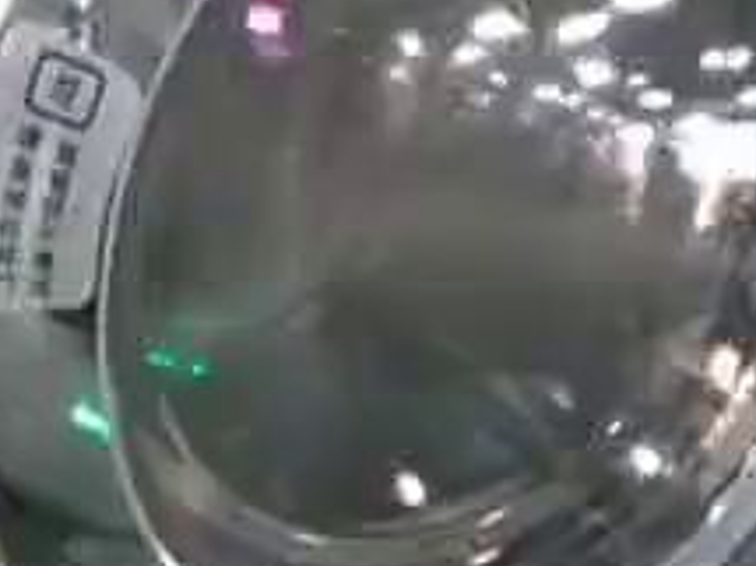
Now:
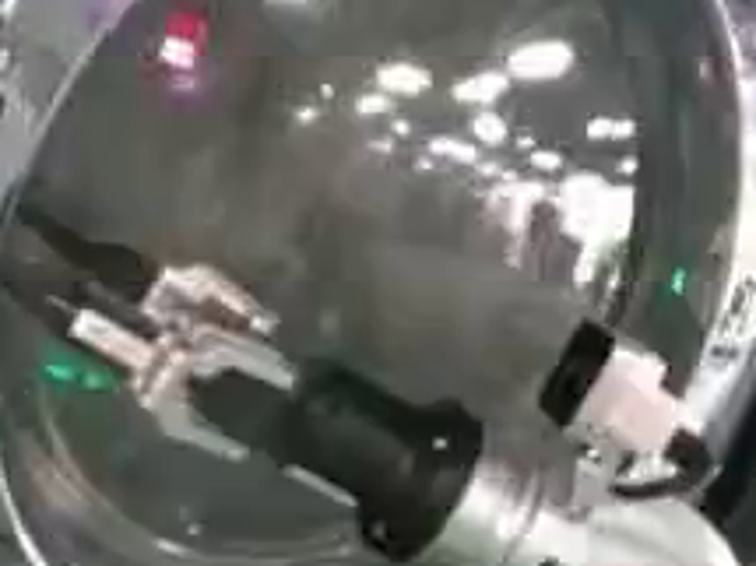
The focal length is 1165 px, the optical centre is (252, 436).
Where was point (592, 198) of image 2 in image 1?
[707, 138]
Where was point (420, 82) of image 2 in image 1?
[515, 28]
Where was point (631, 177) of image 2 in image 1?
[754, 109]
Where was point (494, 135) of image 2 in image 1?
[599, 77]
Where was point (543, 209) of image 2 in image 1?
[660, 152]
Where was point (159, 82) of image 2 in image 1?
[252, 49]
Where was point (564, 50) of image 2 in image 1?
out of view
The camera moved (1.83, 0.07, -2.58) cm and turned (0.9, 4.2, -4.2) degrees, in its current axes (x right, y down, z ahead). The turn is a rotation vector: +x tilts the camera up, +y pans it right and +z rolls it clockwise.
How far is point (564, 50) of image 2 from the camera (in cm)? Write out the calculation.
In image 1: out of view, so can't triangulate
Depth ≈ 57.7 cm
